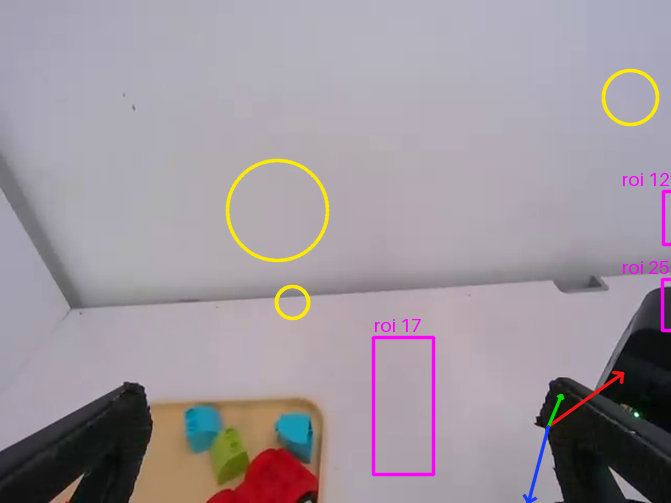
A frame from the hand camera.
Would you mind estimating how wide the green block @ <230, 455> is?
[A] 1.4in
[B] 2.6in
A
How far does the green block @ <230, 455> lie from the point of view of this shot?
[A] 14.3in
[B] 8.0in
A
